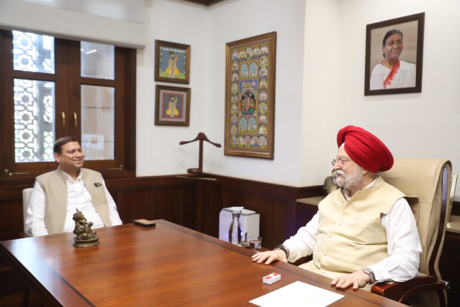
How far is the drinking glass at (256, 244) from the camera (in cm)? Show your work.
Endpoints: (257, 236), (257, 251)
Physical span: about 8.8 cm
Span in pixels = 251 - 236 = 15 px
Focal length: about 400 px
Distance = focal length * physical span / span in pixels = 400 * 8.8 / 15 = 234.7 cm
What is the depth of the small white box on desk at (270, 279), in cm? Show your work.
Endpoints: (262, 282), (281, 274)
Physical span: about 7.8 cm
Span in pixels = sqrt((281 - 262)^2 + (282 - 274)^2) = 21 px
Distance = focal length * physical span / span in pixels = 400 * 7.8 / 21 = 148.6 cm
